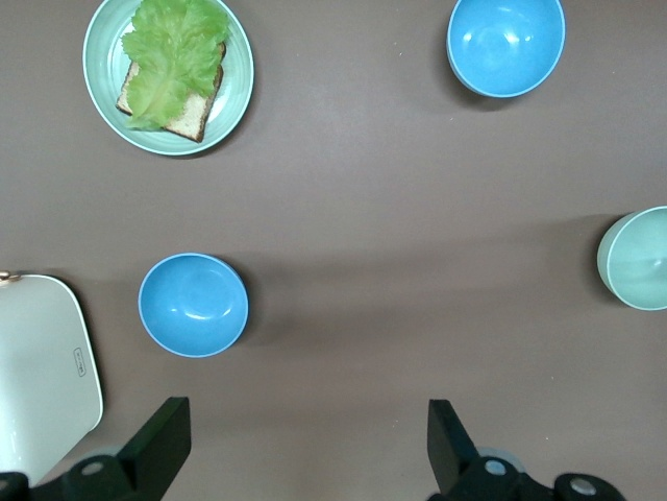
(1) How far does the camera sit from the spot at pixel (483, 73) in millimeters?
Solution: approximately 497 millimetres
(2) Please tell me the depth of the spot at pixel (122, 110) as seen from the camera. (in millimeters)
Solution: approximately 488 millimetres
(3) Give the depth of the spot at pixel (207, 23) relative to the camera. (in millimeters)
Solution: approximately 454 millimetres
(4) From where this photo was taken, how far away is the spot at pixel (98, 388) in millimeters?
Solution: approximately 558 millimetres
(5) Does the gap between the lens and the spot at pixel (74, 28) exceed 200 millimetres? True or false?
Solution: true
